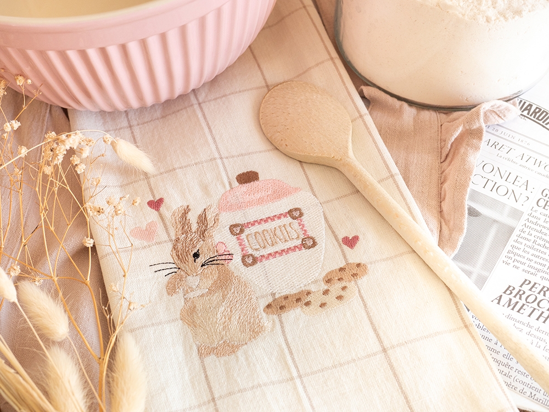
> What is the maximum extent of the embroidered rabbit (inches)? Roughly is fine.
Around 4 in
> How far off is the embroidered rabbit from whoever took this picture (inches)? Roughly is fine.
Around 18 in
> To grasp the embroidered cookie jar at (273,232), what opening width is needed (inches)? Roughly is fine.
Around 3 in
